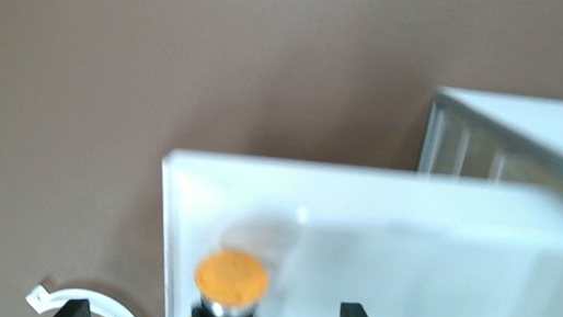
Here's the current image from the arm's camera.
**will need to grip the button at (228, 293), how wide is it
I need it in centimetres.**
About 3.7 cm.

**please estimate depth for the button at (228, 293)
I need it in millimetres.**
About 216 mm.

